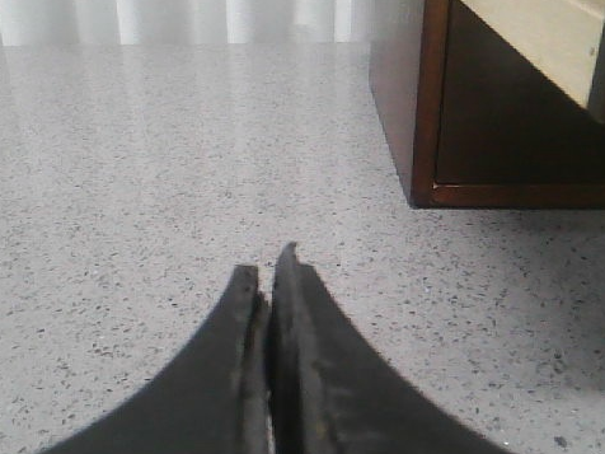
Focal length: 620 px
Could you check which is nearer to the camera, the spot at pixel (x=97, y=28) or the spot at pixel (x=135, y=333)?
The spot at pixel (x=135, y=333).
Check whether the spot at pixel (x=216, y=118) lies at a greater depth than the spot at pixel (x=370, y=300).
Yep.
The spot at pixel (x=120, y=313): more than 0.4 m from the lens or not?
Nope.
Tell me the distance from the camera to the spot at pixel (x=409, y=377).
0.23 m.
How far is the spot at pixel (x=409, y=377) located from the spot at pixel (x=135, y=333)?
0.11 m.
